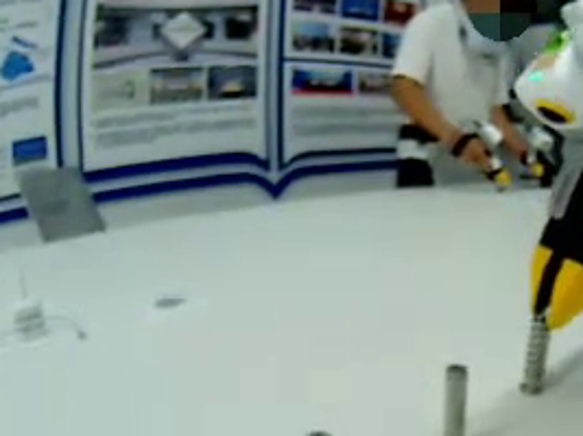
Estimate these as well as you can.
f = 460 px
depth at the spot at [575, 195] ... 26.4 centimeters
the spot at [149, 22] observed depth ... 200.6 centimeters
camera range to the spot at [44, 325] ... 44.2 centimeters
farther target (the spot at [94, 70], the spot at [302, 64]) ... The spot at [302, 64]
